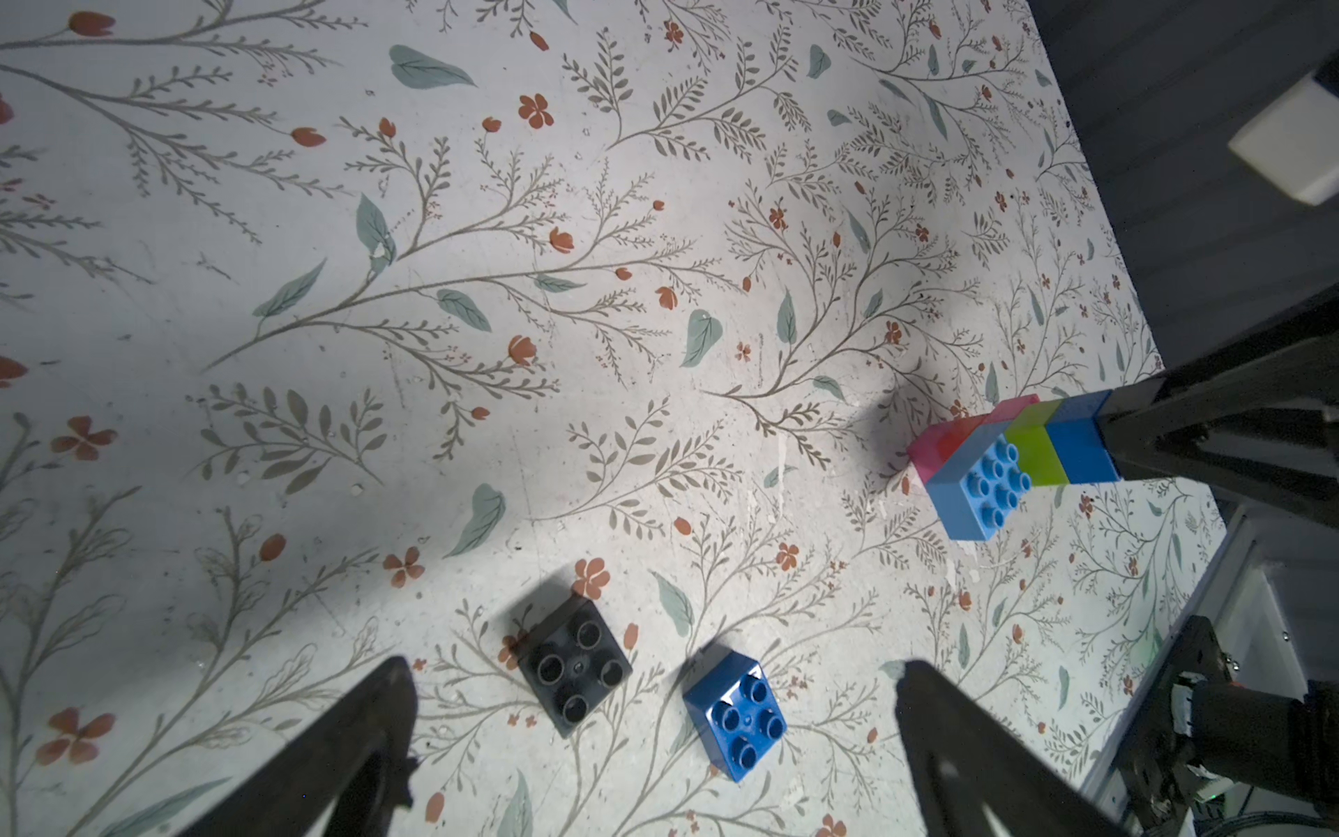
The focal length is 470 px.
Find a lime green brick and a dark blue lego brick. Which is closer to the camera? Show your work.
Lime green brick: pixel (1039, 460), depth ≈ 23.7 cm
Dark blue lego brick: pixel (732, 702), depth ≈ 19.3 cm
Depths: 19.3 < 23.7
Closer to the camera: dark blue lego brick
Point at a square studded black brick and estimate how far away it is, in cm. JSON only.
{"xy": [574, 664], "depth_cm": 16.7}
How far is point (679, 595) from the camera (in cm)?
21.0
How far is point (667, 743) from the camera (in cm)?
19.6
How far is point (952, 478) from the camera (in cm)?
23.1
